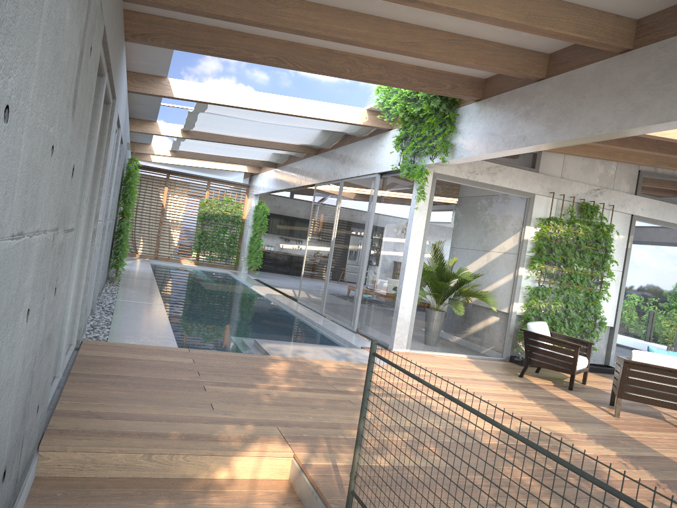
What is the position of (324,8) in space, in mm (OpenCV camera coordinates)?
(-122, -2198, 5261)

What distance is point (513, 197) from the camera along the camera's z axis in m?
9.07

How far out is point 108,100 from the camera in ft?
18.0

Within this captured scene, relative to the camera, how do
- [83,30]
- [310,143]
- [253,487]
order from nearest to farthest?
[83,30] → [253,487] → [310,143]

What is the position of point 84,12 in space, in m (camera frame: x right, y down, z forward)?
(-1.10, -1.05, 2.55)

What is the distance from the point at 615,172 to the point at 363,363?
5.62 meters

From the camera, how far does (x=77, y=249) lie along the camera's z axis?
4.56m

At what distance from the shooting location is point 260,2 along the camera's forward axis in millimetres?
5069

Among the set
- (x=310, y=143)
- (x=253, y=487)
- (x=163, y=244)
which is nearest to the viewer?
(x=253, y=487)

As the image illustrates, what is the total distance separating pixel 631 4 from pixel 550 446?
366 centimetres

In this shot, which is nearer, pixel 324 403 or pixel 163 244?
pixel 324 403

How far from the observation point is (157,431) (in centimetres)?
381

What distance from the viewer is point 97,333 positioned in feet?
21.5

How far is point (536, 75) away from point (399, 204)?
350 centimetres

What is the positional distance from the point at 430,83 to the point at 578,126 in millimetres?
2049

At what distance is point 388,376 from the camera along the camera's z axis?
6.63 m

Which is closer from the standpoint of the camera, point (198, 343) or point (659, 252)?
point (198, 343)

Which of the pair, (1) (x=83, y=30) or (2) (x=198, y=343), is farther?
(2) (x=198, y=343)

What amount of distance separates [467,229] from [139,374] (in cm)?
542

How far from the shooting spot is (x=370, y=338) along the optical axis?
9.45 m

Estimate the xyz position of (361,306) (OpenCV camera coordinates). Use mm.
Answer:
(402, 900, 10038)

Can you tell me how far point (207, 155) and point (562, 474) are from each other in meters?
14.5

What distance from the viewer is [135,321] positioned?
25.4 ft
